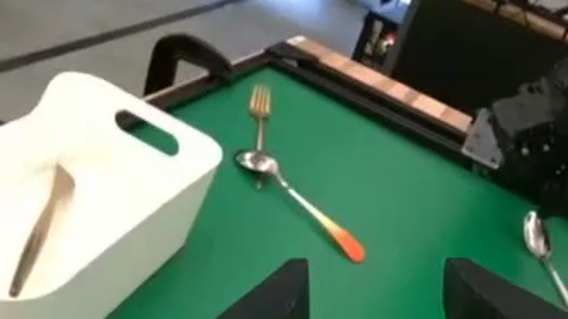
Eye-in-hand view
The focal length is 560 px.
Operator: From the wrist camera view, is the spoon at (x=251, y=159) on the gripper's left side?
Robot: yes
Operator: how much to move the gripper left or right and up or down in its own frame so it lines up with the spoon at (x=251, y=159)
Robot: Go 86 mm left and 102 mm down.
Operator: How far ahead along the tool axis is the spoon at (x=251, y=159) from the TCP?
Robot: Estimated 418 mm.
